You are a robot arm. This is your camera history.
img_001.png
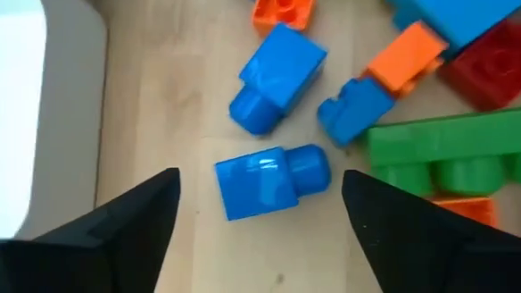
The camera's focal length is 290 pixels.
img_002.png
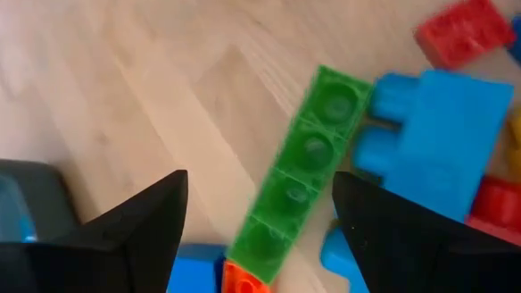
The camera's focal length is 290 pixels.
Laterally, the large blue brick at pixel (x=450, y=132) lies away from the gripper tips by 0.094 metres to the right.
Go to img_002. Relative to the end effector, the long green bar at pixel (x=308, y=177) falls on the right.
